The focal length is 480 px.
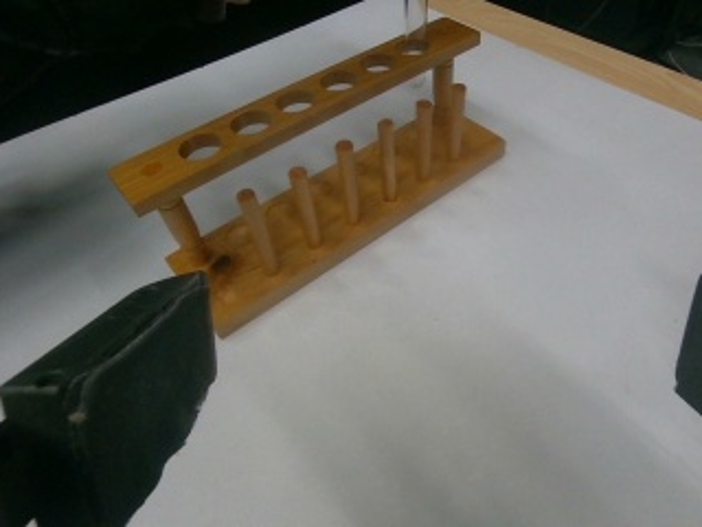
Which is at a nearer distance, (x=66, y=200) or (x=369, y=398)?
(x=369, y=398)

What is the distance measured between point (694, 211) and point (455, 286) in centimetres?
17.3

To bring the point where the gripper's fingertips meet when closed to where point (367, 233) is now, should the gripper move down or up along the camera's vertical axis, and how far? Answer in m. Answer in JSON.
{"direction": "up", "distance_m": 0.025}

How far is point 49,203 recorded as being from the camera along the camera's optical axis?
0.380 m

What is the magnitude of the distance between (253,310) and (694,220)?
0.286m

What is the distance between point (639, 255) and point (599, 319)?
59mm

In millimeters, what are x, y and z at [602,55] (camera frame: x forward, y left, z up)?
(470, -261, 216)

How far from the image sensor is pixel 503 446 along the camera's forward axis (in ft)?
0.717

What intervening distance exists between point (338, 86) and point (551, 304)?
7.31 inches

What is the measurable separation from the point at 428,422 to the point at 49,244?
0.287 meters

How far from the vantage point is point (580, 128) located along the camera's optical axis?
36.6 centimetres

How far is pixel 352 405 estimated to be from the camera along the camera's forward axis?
9.55 inches

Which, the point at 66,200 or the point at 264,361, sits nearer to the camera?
the point at 264,361

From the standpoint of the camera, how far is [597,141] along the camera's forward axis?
1.157 ft

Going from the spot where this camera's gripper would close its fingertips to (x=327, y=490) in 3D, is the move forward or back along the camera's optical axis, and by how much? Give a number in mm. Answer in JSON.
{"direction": "forward", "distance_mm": 106}

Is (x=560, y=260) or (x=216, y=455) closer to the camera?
(x=216, y=455)

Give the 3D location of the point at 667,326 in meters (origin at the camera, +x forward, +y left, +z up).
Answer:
(0.246, -0.174, -0.034)

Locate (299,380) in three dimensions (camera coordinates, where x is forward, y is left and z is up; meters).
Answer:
(0.256, 0.026, -0.062)

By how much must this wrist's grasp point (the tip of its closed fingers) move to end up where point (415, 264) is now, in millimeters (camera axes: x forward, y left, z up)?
(186, -21, 6)

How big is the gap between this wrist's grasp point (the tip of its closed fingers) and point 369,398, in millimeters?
147

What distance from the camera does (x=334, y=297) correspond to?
0.289 metres

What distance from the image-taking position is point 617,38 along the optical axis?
4.566ft

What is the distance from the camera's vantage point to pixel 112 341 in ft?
0.221

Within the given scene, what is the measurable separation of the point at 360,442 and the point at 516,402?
7.9 centimetres

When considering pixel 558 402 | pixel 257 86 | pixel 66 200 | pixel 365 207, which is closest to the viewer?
pixel 558 402

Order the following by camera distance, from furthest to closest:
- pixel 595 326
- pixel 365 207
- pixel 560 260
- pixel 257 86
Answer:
pixel 257 86
pixel 365 207
pixel 560 260
pixel 595 326

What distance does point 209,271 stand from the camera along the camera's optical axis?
29.4cm
